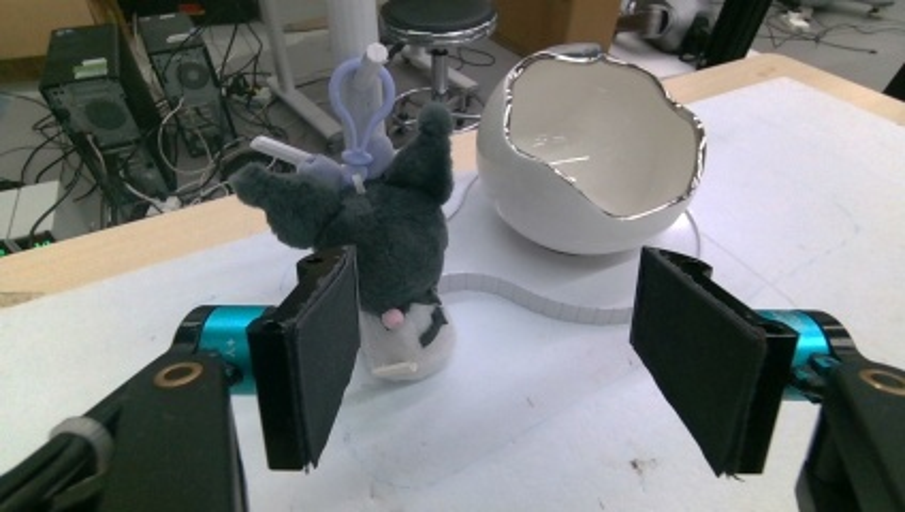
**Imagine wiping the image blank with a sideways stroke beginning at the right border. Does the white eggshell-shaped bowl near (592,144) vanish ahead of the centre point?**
yes

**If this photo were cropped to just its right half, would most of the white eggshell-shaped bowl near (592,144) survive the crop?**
yes

